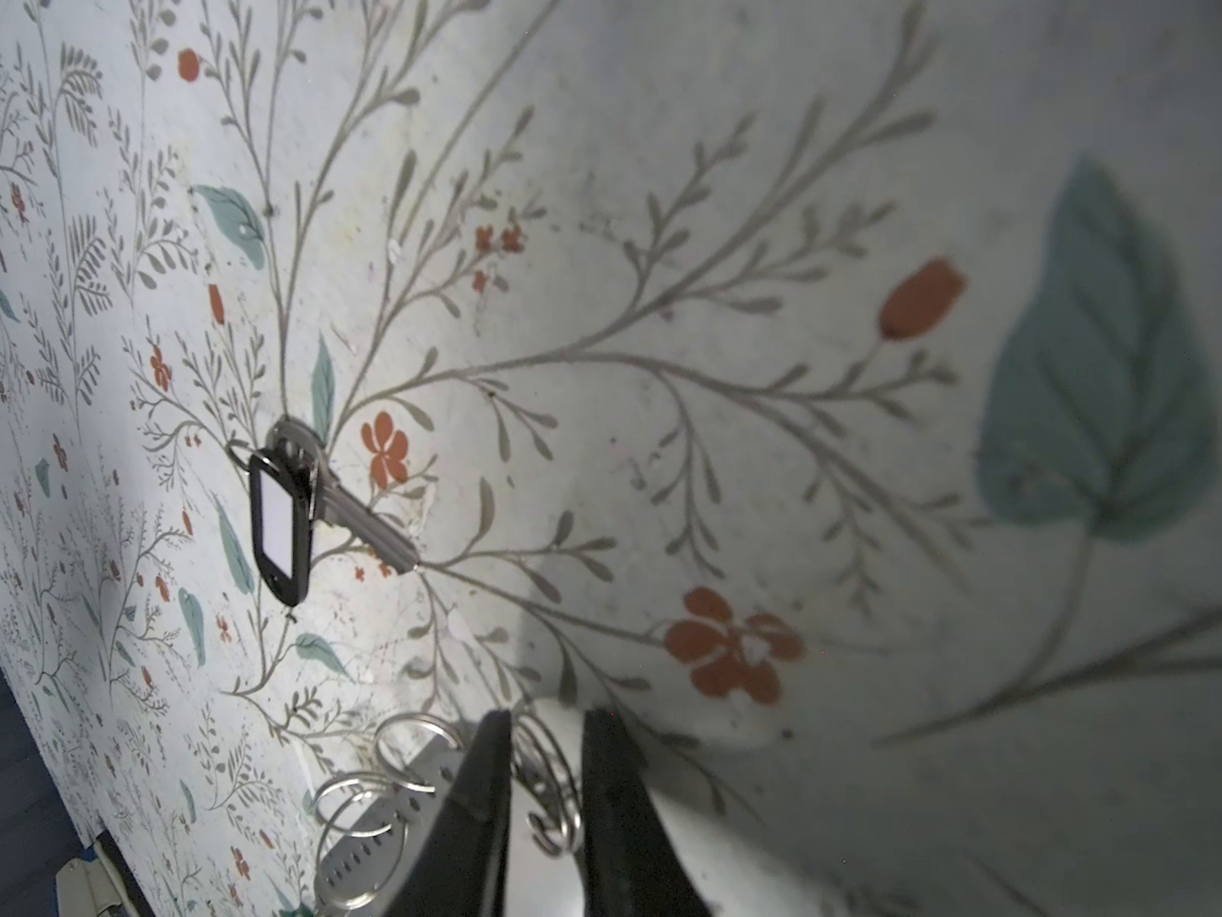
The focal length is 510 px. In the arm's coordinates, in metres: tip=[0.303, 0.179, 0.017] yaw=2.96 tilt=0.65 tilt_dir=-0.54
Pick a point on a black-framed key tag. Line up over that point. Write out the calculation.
Black-framed key tag: at (297, 494)
Spot straight below the gripper: (562, 716)
Gap right in the picture ≈ -0.073 m
Gap up in the picture ≈ 0.030 m
Picture right, in the arm's axes = (cos(yaw), sin(yaw)) = (cos(2.96), sin(2.96)) = (-0.984, 0.181)
Picture up, in the arm's axes = (-sin(yaw), cos(yaw)) = (-0.181, -0.984)
Move = gap right * picture right + gap up * picture up = -0.073 * (-0.984, 0.181) + 0.030 * (-0.181, -0.984) = (0.066, -0.043) m
New position = tip + move = (0.303, 0.179) + (0.066, -0.043) = (0.369, 0.136) m
Distance to move = sqrt(0.066^2 + (-0.043)^2) = 0.079 m
Lined up before moving (within 0.02 m)? 0.079 >= 0.02, so no
